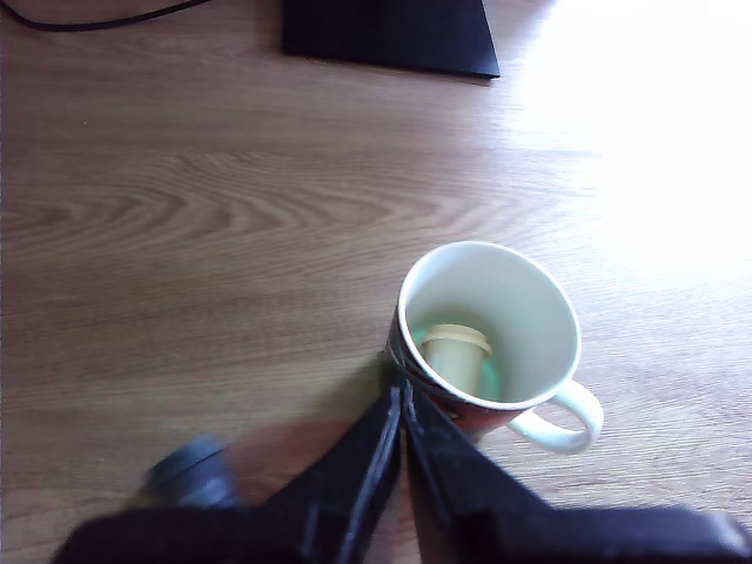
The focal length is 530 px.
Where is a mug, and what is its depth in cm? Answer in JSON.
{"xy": [476, 284], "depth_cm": 27.5}
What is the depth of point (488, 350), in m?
0.30
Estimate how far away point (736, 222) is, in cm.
41.8
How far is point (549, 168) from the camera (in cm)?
41.3
